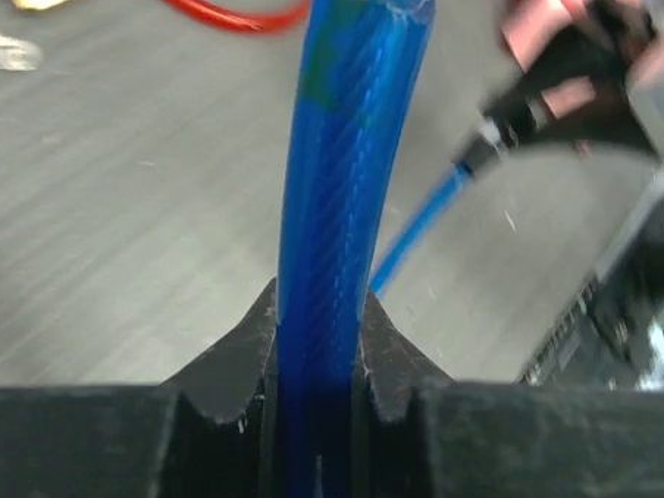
Query: What's the camera's distance to point x=635, y=40?
(A) 18.6 centimetres
(B) 27.5 centimetres
(C) 40.7 centimetres
Result: (B) 27.5 centimetres
Query: Which has the larger depth value, point x=447, y=147 or point x=329, y=263?
(A) point x=447, y=147
(B) point x=329, y=263
Result: (A) point x=447, y=147
Query: How much distance lies between point x=329, y=263 and point x=127, y=100, point to point?
(A) 107.8 centimetres
(B) 31.8 centimetres
(C) 17.3 centimetres
(D) 58.5 centimetres
Result: (B) 31.8 centimetres
Query: How far does point x=550, y=350 lie from the point of view of this shot?
(A) 75.6 centimetres
(B) 113.9 centimetres
(C) 50.2 centimetres
Result: (C) 50.2 centimetres
Query: Compute the depth of point x=278, y=53 in camera coordinates.
(A) 9.3 centimetres
(B) 4.4 centimetres
(C) 19.4 centimetres
(D) 40.7 centimetres
Result: (D) 40.7 centimetres
Query: Tell me whether point x=539, y=222 is closer to the camera than point x=127, y=100.
(A) Yes
(B) No
Result: (B) No
Query: How far apart, point to point, are point x=539, y=222 and point x=550, y=350?
(A) 16.5 centimetres
(B) 24.3 centimetres
(C) 11.2 centimetres
(D) 7.6 centimetres
Result: (C) 11.2 centimetres
